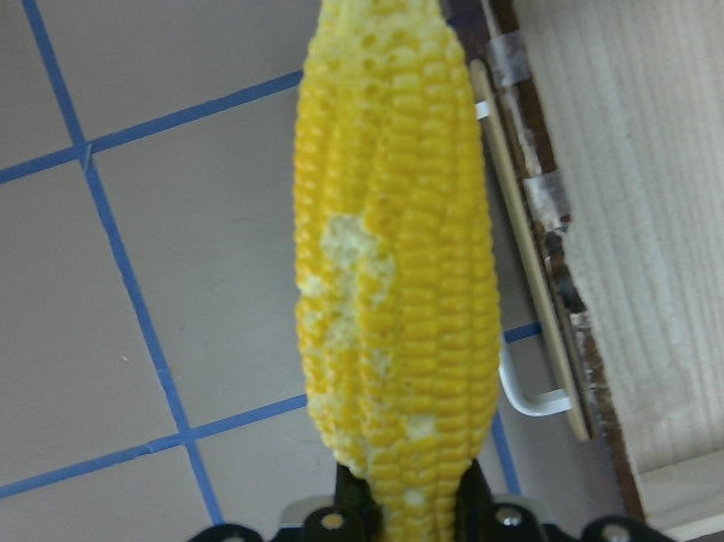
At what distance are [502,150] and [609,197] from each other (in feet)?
0.270

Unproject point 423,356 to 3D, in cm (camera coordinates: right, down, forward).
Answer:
(1.3, 1.8, 11.9)

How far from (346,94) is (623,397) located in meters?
0.288

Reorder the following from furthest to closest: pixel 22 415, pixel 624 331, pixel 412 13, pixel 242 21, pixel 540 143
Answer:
pixel 22 415, pixel 242 21, pixel 624 331, pixel 540 143, pixel 412 13

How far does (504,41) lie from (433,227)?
0.508ft

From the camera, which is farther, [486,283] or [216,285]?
[216,285]

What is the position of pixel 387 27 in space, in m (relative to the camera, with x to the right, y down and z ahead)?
(0.005, -0.049, 0.112)

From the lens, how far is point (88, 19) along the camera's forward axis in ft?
1.349

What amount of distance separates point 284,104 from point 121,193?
14.2 centimetres

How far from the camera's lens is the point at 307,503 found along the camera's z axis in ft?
0.401

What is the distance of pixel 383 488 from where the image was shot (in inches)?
4.96

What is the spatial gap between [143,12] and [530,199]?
1.067 feet

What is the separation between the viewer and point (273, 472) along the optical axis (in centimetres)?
46.0

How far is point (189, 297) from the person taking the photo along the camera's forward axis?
0.440 metres

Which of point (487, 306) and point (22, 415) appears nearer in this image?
point (487, 306)

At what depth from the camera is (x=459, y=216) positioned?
0.386 feet

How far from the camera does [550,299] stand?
283 mm

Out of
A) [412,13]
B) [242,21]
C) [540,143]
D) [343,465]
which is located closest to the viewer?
[412,13]

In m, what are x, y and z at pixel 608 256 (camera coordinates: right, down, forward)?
(0.139, -0.008, 0.316)

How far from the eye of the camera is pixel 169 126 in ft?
1.385

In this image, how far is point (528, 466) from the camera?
463 mm

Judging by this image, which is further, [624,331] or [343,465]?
[624,331]

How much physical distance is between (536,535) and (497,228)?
345 millimetres
